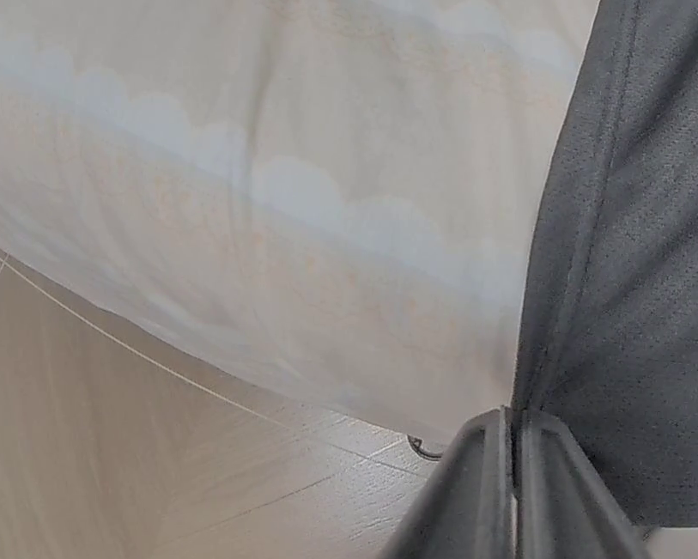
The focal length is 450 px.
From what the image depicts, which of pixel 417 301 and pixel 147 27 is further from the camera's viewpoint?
pixel 147 27

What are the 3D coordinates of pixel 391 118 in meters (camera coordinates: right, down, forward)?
(0.010, -0.044, 0.118)

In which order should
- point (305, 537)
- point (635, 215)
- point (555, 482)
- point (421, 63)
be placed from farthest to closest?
point (305, 537) → point (421, 63) → point (635, 215) → point (555, 482)

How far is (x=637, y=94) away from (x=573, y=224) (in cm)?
4.7

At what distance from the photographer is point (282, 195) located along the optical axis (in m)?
0.121

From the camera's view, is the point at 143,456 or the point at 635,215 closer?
the point at 635,215

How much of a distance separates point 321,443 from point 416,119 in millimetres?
455

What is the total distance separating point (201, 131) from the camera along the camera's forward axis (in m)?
0.127

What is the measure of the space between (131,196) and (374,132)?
0.247ft

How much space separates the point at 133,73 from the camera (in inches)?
5.29

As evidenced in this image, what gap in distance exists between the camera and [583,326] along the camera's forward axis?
0.331 feet

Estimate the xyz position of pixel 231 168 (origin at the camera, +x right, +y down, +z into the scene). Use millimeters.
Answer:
(-33, -29, 124)

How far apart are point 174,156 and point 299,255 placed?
0.047m

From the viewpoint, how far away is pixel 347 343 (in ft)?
0.405

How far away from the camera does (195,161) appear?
0.127 m

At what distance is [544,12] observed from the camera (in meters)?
0.123

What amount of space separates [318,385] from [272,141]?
0.260ft

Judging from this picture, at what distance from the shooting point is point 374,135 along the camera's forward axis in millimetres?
118

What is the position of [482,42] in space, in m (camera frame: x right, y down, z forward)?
(0.038, -0.073, 0.121)

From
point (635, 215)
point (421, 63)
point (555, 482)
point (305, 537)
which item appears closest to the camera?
point (555, 482)

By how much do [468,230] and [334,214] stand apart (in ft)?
0.113

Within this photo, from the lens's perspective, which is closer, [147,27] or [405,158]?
[405,158]

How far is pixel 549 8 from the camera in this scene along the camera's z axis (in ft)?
0.403
